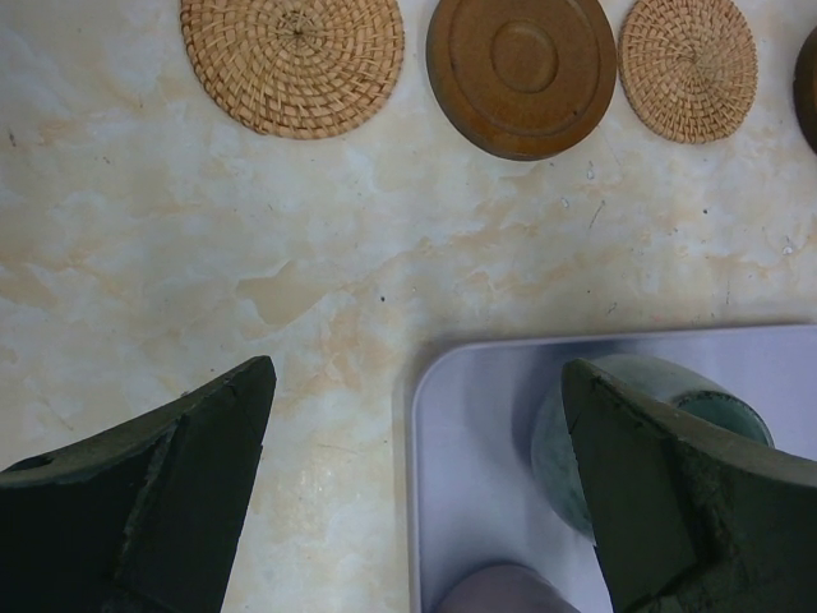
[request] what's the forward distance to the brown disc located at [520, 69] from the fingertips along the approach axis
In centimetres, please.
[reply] 19.1 cm
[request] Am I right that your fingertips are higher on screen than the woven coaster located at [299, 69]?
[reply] no
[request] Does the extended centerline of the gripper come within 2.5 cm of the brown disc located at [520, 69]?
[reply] no
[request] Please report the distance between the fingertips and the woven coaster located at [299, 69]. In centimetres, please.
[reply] 17.5 cm
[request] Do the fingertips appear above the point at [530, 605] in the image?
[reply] yes
